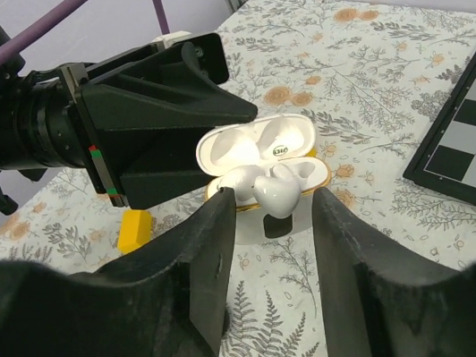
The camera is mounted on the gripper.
How far to go forward till I'm level with the yellow block at pixel (135, 233) (cm)?
The fingertips would draw level with the yellow block at pixel (135, 233) after a forward move of 12.3 cm.
The gripper tips — how far from the case at pixel (269, 141) (cm)?
Distance from the claw tips to the case at pixel (269, 141) is estimated at 3.1 cm.
Test item: indicate whether the yellow block at pixel (135, 233) is located left or right of the gripper.
In the photo, the yellow block at pixel (135, 233) is found to the left of the gripper.
Give the depth of the white earbud at pixel (277, 191) relative to the camera. (in cm)
The distance from the camera to the white earbud at pixel (277, 191) is 14.7 cm.
